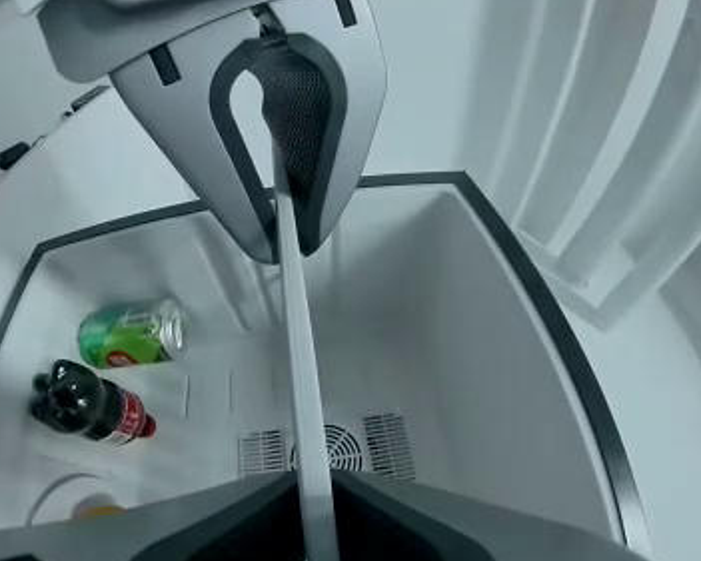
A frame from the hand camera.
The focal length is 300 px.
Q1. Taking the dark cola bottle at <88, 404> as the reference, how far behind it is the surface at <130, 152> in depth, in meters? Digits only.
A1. 0.289

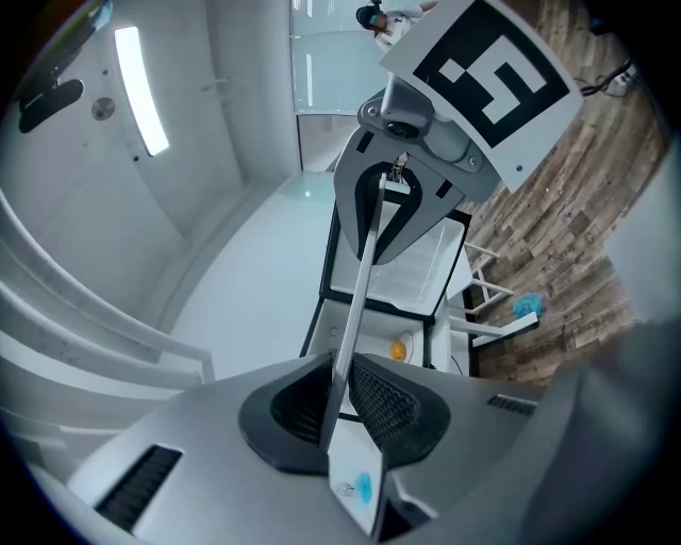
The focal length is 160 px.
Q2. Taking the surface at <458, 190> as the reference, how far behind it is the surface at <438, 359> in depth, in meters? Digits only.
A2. 0.357

